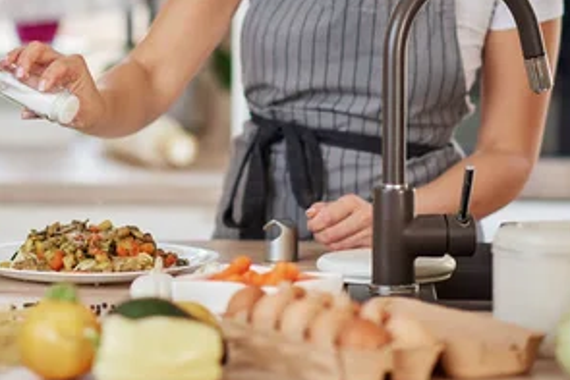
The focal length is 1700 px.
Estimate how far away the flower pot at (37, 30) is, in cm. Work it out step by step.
Opposite edges: (15, 27), (59, 27)
True span ≈ 10.9 cm
Apparent span = 59 − 15 = 44 px
Distance from the camera = focal length × true span / apparent span = 1700 × 10.9 / 44 = 421.1 cm
